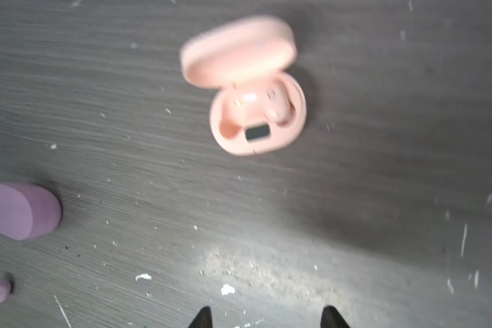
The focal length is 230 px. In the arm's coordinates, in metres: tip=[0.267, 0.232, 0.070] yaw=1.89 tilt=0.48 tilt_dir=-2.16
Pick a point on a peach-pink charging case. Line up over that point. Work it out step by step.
Peach-pink charging case: at (239, 57)
Where the gripper would land: (296, 258)
Offset right in the picture ≈ -0.023 m
Offset up in the picture ≈ 0.111 m
Picture right, in the arm's axes = (cos(yaw), sin(yaw)) = (cos(1.89), sin(1.89)) = (-0.314, 0.949)
Picture up, in the arm's axes = (-sin(yaw), cos(yaw)) = (-0.949, -0.314)
Move = offset right × picture right + offset up × picture up = -0.023 × (-0.314, 0.949) + 0.111 × (-0.949, -0.314) = (-0.098, -0.057) m
New position = tip + move = (0.267, 0.232) + (-0.098, -0.057) = (0.169, 0.175) m
Distance to move = √((-0.098)² + (-0.057)²) = 0.113 m
Lined up before moving (within 0.02 m)? 0.113 ≥ 0.02, so no
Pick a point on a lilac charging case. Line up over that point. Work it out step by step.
Lilac charging case: at (22, 208)
Where the gripper would land: (296, 258)
Offset right in the picture ≈ -0.217 m
Offset up in the picture ≈ 0.029 m
Picture right, in the arm's axes = (cos(yaw), sin(yaw)) = (cos(1.89), sin(1.89)) = (-0.314, 0.949)
Picture up, in the arm's axes = (-sin(yaw), cos(yaw)) = (-0.949, -0.314)
Move = offset right × picture right + offset up × picture up = -0.217 × (-0.314, 0.949) + 0.029 × (-0.949, -0.314) = (0.041, -0.215) m
New position = tip + move = (0.267, 0.232) + (0.041, -0.215) = (0.308, 0.017) m
Distance to move = √(0.041² + (-0.215)²) = 0.219 m
Lined up before moving (within 0.02 m)? 0.219 ≥ 0.02, so no
